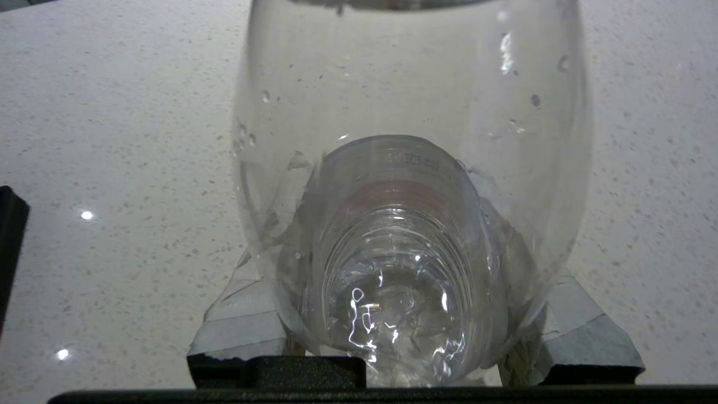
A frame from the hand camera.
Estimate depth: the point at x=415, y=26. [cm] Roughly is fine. 30 cm
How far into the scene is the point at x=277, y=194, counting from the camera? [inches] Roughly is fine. 9 in
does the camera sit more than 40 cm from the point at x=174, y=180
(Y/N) N
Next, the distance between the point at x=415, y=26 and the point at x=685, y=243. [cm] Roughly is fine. 24 cm
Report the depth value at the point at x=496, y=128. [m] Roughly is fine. 0.24 m
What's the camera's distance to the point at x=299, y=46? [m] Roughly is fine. 0.29 m
